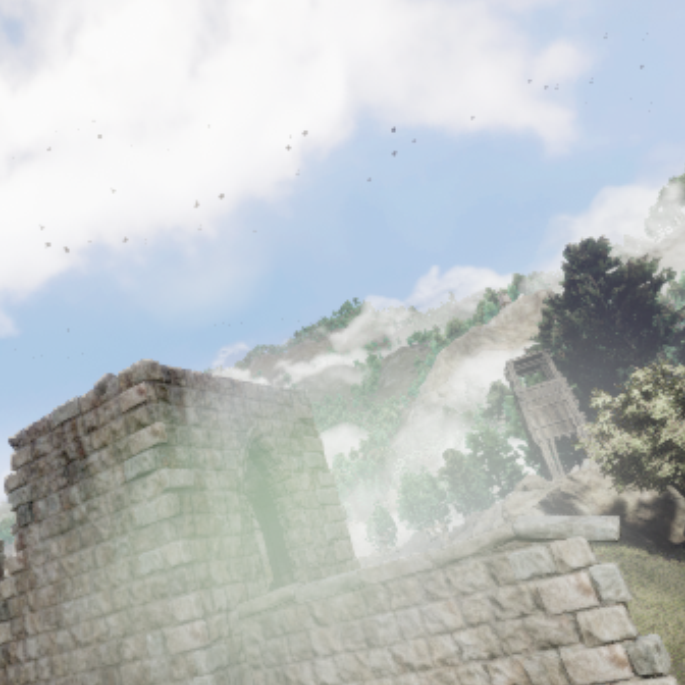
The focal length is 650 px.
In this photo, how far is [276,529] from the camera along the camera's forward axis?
16.3m

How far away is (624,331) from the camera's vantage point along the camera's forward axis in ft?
168

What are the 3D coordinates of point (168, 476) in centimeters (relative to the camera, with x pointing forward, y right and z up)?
(1100, -309, -237)

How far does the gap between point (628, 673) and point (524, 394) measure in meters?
41.9

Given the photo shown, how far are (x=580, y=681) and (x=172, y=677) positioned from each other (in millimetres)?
5981

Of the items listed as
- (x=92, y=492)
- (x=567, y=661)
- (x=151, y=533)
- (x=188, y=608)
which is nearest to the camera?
(x=567, y=661)

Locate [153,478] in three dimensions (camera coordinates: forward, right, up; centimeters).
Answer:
(1120, -341, -246)

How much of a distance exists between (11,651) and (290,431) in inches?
295

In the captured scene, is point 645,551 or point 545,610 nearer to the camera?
point 545,610

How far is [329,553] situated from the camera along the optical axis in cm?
1468

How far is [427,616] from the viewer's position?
9.85 metres

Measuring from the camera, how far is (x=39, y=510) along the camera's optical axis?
40.9 feet

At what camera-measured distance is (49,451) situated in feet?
41.4

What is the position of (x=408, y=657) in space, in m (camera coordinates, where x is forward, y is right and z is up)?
(9.87, 0.86, -4.62)

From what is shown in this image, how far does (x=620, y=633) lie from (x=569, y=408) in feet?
137

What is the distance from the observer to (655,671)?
8.54m

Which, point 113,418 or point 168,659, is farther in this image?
point 113,418

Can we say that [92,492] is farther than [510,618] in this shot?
Yes

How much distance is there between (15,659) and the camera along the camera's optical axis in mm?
12107

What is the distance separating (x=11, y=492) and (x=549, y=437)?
1614 inches

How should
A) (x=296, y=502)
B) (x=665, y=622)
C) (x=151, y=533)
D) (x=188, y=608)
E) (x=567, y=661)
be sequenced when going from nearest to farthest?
(x=567, y=661) < (x=188, y=608) < (x=151, y=533) < (x=296, y=502) < (x=665, y=622)

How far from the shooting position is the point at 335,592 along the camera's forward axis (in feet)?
34.5

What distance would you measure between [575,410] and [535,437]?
3.26 m
